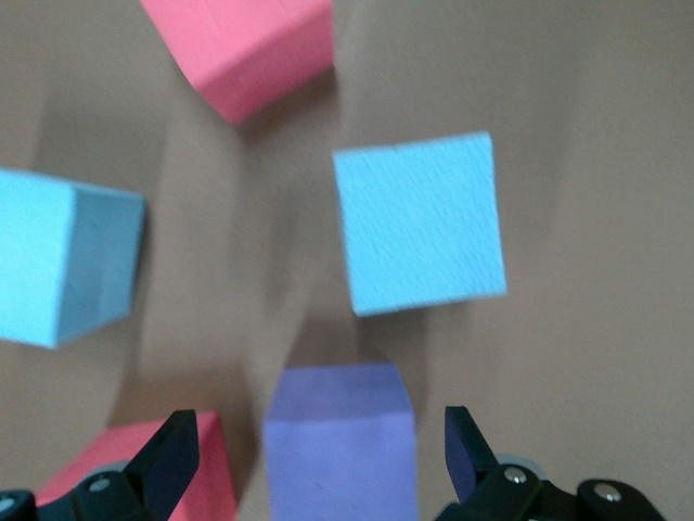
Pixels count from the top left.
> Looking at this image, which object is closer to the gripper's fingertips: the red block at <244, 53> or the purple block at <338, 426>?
The purple block.
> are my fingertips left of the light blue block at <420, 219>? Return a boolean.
True
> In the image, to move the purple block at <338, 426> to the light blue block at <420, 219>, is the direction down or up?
Up.
